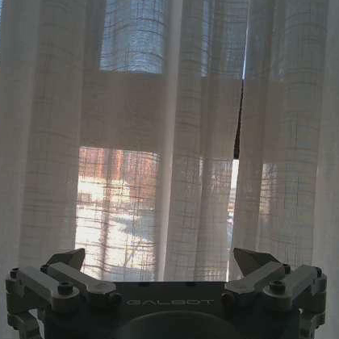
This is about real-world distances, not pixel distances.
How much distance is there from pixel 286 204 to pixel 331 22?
65.5 centimetres

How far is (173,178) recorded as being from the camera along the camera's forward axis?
3.386ft

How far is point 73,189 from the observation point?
97.1cm

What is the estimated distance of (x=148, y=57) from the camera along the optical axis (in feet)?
3.35

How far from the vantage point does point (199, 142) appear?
105.9 centimetres

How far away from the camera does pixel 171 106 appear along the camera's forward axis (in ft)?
3.40

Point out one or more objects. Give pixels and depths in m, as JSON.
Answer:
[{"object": "curtains", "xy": [127, 144], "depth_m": 1.011}, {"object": "thin dark slit", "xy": [239, 113], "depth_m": 1.093}]

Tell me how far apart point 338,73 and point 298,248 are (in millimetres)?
631

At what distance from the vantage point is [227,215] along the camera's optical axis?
42.55 inches

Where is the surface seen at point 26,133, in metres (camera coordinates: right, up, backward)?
(-0.511, 0.130, -1.002)

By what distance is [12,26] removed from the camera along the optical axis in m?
1.03

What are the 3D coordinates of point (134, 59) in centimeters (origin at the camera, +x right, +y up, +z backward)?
(-12.1, 38.1, -101.6)

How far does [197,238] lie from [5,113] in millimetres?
831

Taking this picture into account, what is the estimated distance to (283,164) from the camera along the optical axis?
0.97 meters

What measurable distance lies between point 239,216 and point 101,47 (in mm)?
773
